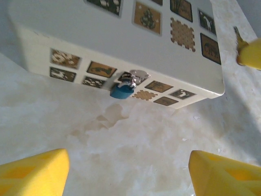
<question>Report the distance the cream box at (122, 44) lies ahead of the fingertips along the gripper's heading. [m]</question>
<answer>Estimated 0.091 m.</answer>
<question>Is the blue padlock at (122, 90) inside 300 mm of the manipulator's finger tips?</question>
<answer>yes</answer>
